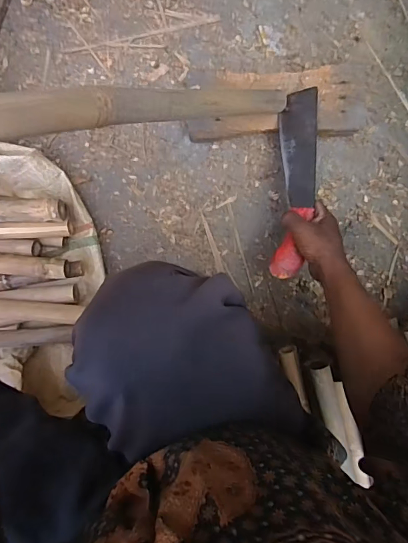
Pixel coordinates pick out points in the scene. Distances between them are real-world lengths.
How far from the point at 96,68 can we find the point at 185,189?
0.862ft

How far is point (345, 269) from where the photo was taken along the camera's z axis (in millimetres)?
542

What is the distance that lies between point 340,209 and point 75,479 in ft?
1.994

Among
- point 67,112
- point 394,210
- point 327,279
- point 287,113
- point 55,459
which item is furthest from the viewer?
point 394,210

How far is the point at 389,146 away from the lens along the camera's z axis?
726mm

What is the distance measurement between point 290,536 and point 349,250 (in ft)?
1.946

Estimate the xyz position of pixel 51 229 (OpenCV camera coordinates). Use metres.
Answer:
(-0.257, -0.070, 0.669)

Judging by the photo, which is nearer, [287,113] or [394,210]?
[287,113]

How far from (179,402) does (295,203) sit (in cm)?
41.5

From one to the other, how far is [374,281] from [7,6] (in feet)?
2.668

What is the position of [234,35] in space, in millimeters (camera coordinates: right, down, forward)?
(54, -417, 704)

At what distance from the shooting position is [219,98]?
508mm

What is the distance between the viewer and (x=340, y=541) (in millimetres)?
221

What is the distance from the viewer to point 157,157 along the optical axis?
726 mm

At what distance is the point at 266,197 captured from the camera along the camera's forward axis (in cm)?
74.1

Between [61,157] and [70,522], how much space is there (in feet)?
1.872

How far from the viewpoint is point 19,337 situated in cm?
68.6

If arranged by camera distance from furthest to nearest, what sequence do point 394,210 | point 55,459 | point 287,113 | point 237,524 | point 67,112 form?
point 394,210
point 287,113
point 55,459
point 67,112
point 237,524

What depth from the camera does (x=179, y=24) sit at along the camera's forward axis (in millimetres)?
696

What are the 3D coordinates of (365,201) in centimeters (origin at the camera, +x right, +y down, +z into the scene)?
(30.0, -13.0, 73.9)

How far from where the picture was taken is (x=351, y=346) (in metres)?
0.484

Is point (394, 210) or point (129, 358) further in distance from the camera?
point (394, 210)

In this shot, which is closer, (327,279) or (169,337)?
(169,337)
